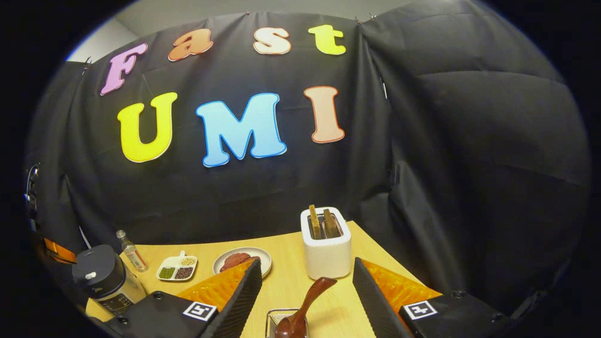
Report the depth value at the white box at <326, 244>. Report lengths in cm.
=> 41.4
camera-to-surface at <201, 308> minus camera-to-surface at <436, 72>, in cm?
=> -50.8
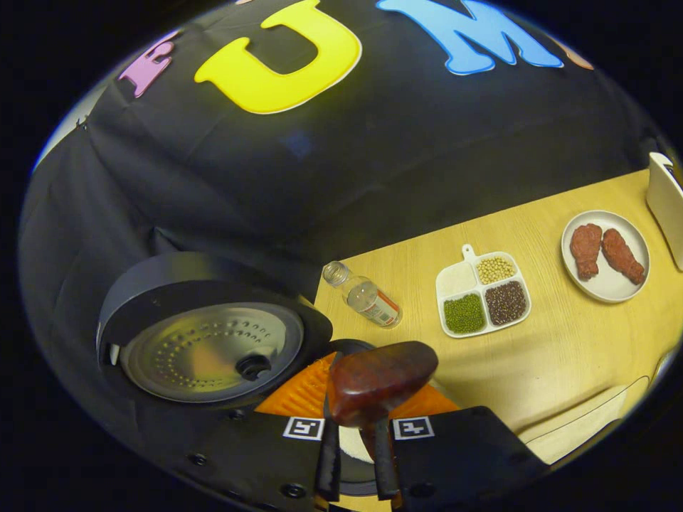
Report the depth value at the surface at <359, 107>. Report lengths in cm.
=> 34.6
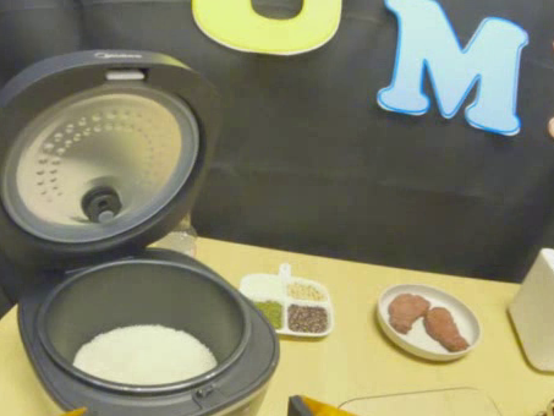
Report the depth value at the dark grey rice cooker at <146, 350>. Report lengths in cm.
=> 42.0
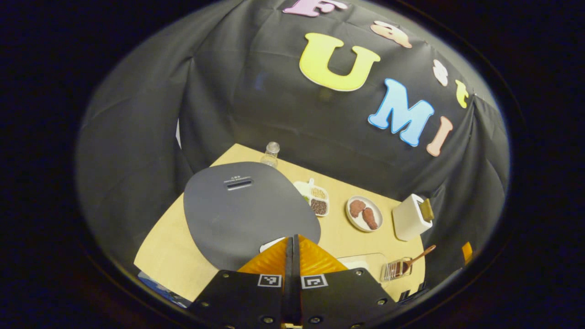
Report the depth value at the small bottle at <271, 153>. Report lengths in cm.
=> 45.7
